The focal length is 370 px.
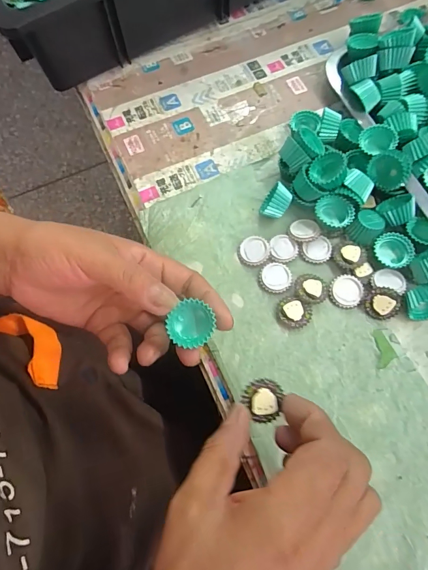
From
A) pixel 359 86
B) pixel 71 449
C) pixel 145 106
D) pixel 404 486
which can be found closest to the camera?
pixel 404 486

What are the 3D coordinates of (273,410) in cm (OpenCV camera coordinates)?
(3.8, 8.0, 23.5)

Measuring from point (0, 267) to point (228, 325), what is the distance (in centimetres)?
16.2

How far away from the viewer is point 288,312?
30.6cm

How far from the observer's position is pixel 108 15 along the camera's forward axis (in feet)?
1.125

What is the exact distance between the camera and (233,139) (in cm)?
37.5

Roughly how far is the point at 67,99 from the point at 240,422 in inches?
62.42

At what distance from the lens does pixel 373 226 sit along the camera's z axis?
0.314 metres

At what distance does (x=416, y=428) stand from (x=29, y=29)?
44.6 cm

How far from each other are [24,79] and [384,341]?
1.771m

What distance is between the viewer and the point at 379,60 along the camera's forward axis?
0.360 metres

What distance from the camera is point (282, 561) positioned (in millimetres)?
162

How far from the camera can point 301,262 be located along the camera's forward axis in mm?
324

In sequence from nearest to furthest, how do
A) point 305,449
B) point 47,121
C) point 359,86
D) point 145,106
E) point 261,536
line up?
point 261,536, point 305,449, point 359,86, point 145,106, point 47,121

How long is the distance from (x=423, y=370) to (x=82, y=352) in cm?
29.7

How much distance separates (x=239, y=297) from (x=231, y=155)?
150mm

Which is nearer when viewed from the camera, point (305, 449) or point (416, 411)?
point (305, 449)

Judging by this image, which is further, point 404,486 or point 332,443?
point 404,486

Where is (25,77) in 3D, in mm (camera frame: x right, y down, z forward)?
(-782, -860, 1528)

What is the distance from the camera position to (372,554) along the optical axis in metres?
0.251

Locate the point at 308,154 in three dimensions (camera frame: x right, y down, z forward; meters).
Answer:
(0.083, -0.115, 0.325)

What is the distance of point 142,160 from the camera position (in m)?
0.367

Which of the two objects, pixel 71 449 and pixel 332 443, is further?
pixel 71 449
